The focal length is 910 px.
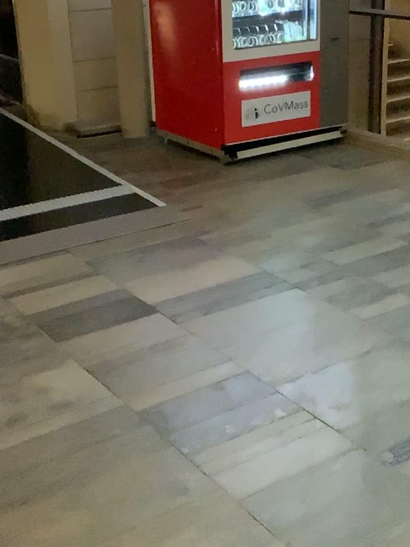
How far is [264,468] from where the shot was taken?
2721mm

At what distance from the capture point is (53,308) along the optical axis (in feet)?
12.6

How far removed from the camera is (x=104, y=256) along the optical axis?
436cm

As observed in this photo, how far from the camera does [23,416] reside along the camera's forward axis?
3049 millimetres

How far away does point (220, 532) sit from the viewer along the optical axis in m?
2.46

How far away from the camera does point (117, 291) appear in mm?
3982

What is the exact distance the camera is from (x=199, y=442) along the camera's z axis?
287cm

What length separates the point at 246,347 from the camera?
11.3ft

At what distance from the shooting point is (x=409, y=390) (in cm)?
308
